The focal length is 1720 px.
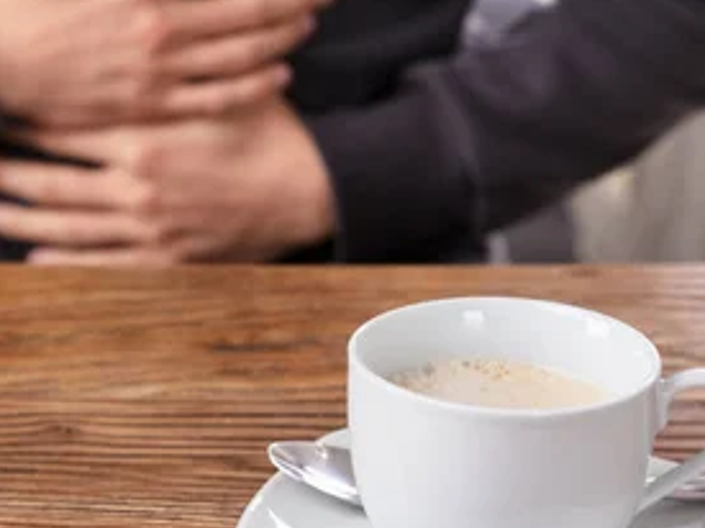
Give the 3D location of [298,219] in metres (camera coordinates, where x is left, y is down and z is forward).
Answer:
(0.03, -0.02, 0.96)

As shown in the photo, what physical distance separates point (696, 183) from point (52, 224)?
1279mm

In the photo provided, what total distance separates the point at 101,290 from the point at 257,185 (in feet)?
0.69

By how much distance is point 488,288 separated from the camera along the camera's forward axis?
0.73 meters

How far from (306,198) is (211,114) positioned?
7cm

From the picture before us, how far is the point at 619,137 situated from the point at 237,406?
1.42 ft

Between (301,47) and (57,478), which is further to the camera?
(301,47)

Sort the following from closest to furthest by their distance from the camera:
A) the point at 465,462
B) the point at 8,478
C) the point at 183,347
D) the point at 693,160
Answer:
the point at 465,462 → the point at 8,478 → the point at 183,347 → the point at 693,160

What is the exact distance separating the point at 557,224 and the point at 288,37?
1.14 meters

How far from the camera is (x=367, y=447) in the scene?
0.50 m

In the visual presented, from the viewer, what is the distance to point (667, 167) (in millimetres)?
2047

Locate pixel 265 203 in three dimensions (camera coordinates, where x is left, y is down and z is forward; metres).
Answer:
(0.05, -0.03, 0.94)

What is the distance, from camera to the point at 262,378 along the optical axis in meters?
0.66

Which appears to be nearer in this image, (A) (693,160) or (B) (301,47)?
(B) (301,47)

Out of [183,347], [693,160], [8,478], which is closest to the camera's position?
[8,478]

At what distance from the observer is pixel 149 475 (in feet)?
1.90

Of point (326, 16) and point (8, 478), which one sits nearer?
point (8, 478)

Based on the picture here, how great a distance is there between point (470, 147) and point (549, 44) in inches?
3.0

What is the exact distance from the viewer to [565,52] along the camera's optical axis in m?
0.98

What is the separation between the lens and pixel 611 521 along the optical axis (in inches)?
19.3

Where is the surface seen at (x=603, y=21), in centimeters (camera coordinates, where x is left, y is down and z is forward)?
(-14, -14, 99)

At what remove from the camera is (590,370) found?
1.77ft

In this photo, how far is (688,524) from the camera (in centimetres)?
54
